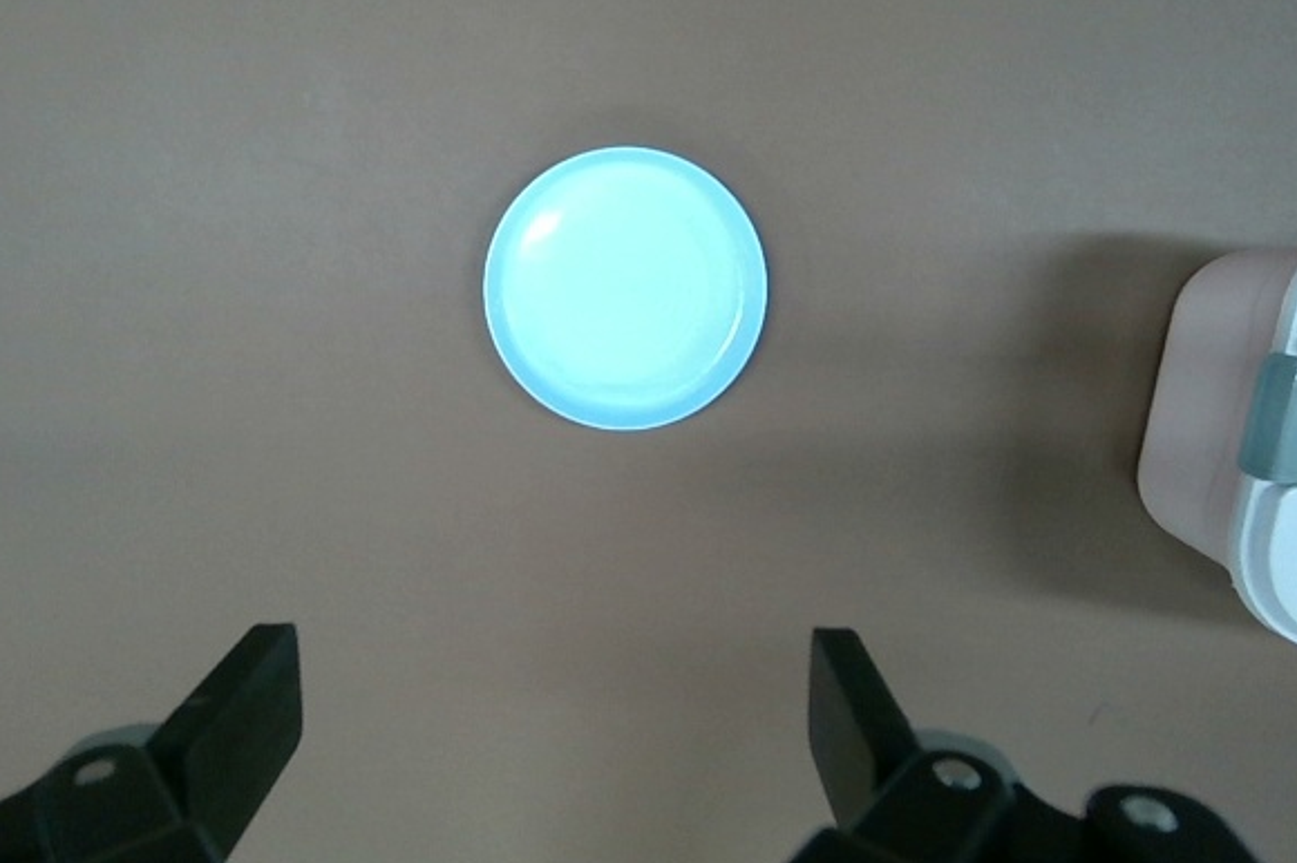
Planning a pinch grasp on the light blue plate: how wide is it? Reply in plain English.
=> Measured across, the light blue plate comes to 18.7 centimetres.
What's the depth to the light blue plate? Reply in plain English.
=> From where the picture was taken, the light blue plate is about 58.4 centimetres away.
